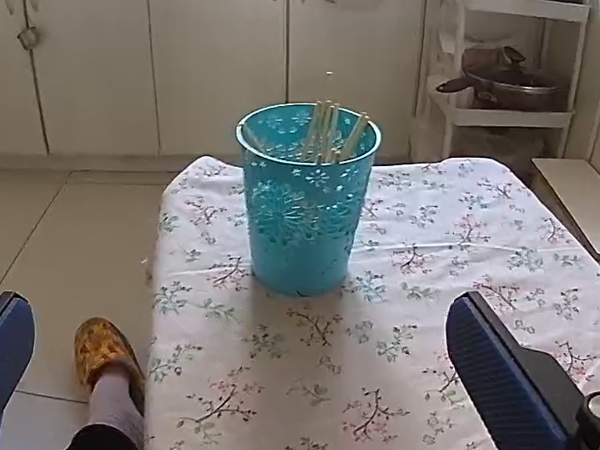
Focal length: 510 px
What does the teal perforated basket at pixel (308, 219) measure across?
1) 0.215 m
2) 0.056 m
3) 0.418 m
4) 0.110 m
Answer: 4
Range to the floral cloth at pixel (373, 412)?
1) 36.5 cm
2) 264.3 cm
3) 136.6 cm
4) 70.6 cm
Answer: 1
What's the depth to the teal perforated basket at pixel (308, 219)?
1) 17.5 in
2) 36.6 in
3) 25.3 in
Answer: 1
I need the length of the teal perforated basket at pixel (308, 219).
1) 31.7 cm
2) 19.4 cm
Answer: 2
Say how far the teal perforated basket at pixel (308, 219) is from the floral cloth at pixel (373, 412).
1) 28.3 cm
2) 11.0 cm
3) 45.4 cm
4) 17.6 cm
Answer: 4
